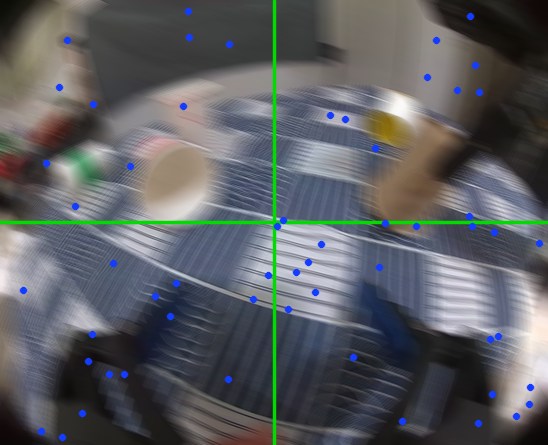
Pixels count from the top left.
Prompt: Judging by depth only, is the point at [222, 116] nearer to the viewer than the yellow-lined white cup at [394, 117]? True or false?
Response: False.

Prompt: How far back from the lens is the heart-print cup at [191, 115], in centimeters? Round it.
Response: 21 cm.

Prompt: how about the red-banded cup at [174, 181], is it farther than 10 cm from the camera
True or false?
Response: True.

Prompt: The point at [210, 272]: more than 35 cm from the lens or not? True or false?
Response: False.

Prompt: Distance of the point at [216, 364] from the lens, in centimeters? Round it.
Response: 11 cm.

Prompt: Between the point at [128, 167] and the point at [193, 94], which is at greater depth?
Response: The point at [128, 167].

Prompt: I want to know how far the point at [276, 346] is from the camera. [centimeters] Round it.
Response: 11 cm.

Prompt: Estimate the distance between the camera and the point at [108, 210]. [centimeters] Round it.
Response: 20 cm.

